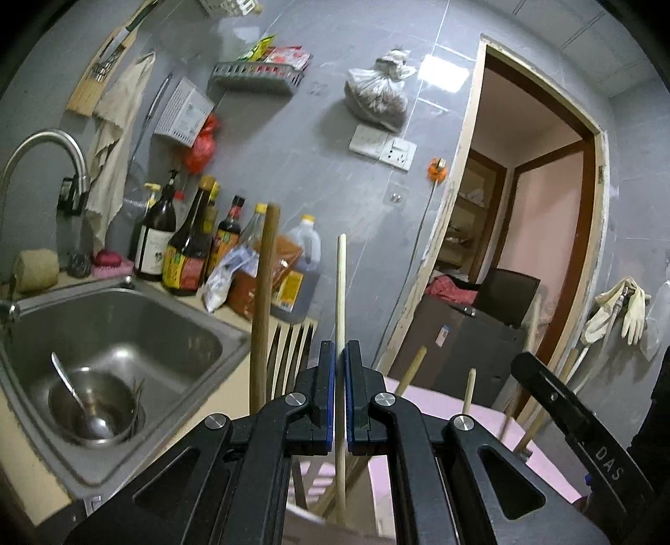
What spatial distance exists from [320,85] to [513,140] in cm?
192.3

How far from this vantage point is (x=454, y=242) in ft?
6.217

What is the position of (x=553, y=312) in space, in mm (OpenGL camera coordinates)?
(1065, -145, -922)

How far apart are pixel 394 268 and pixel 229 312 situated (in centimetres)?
42.5

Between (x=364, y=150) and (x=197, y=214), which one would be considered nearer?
(x=197, y=214)

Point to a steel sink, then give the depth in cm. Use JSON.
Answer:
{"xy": [201, 335], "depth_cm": 42.4}

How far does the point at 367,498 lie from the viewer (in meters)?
0.191

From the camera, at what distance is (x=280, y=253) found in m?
0.566

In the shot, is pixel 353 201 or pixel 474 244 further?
pixel 474 244

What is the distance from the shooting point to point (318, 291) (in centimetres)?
68.2

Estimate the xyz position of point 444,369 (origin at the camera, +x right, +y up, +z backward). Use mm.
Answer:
(501, -402, -1067)

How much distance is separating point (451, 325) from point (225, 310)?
3.229ft

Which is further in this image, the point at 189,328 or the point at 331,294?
the point at 331,294

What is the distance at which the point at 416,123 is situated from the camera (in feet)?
1.973

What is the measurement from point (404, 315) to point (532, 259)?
3.850 ft

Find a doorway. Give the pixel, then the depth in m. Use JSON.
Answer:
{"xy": [535, 209], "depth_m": 1.284}

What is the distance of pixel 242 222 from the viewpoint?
65.9 centimetres

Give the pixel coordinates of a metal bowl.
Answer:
(90, 406)

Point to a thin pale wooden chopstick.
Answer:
(340,289)

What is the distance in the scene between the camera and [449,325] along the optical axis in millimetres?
1129

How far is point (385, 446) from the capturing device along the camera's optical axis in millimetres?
66
